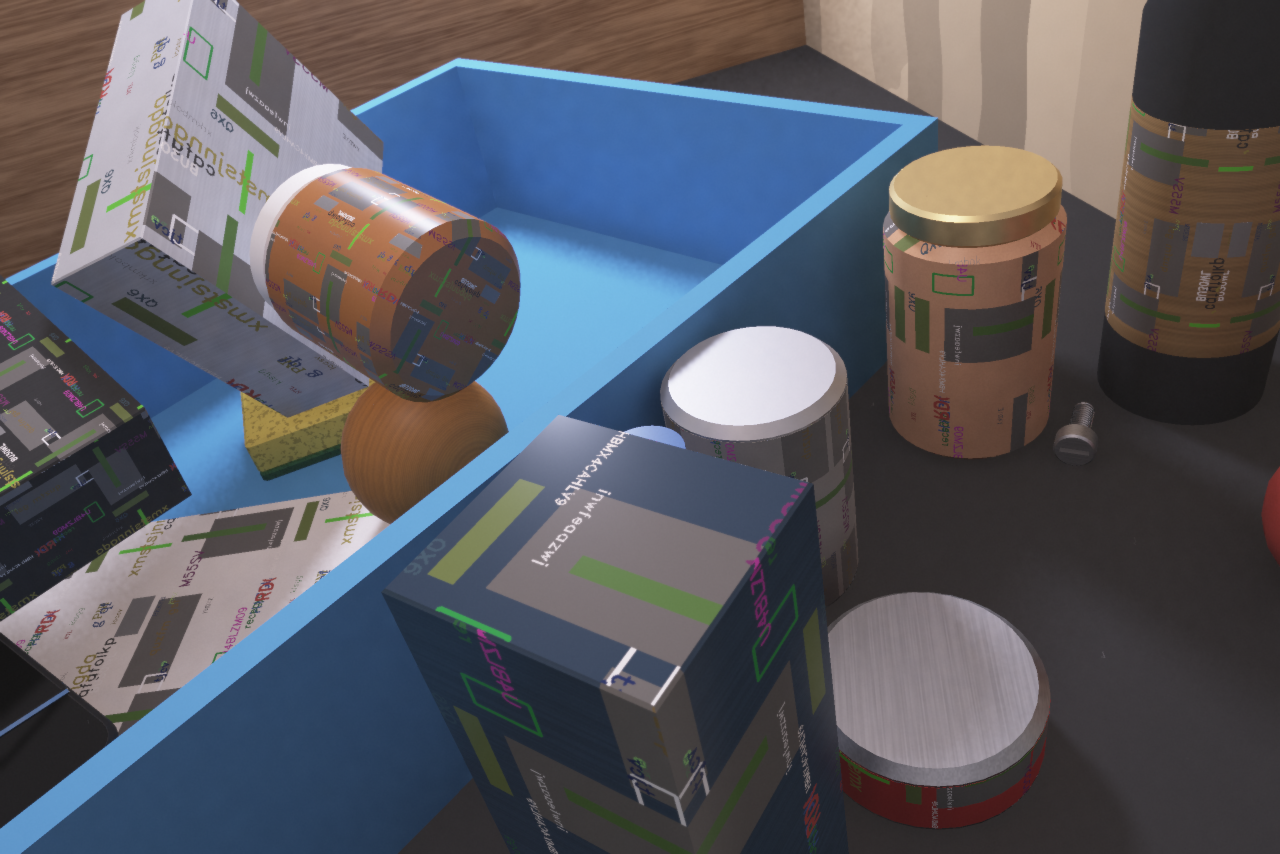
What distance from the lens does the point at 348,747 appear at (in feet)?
1.125

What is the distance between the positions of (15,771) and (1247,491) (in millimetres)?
541

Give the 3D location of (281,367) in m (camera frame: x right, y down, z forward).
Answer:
(-0.191, -0.032, 0.530)

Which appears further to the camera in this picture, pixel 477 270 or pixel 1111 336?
pixel 1111 336

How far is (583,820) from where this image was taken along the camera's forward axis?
9.25 inches

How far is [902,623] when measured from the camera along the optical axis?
1.240ft

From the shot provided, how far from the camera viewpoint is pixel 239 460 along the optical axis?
599 millimetres

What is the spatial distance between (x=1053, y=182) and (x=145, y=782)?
1.315 feet

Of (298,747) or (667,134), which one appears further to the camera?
(667,134)

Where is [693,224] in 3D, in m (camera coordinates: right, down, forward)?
(0.036, -0.137, 0.676)

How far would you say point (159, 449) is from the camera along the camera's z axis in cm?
43.8

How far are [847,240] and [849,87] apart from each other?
1.522 ft

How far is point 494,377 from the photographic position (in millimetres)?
621

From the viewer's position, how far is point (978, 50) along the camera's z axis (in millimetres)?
726

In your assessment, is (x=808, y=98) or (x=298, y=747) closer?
(x=298, y=747)

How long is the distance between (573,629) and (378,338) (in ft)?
0.804

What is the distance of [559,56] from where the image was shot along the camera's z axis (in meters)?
0.937
